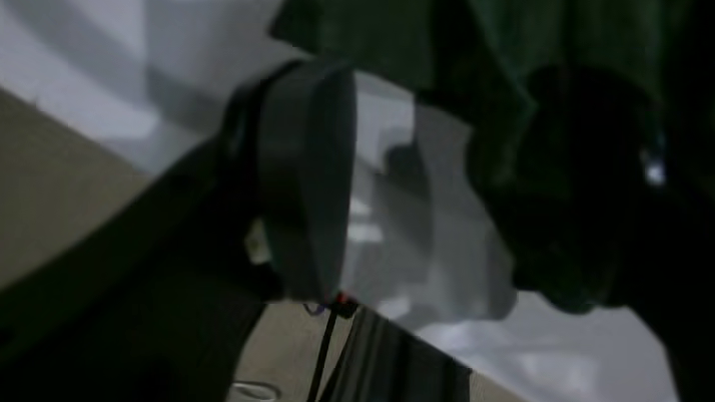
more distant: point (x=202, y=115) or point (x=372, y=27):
Point (x=202, y=115).
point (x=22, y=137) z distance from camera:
1050 mm.
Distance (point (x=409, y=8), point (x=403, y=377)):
205 mm.
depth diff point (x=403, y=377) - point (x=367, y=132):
121 mm.
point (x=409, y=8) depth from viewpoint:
125 mm.
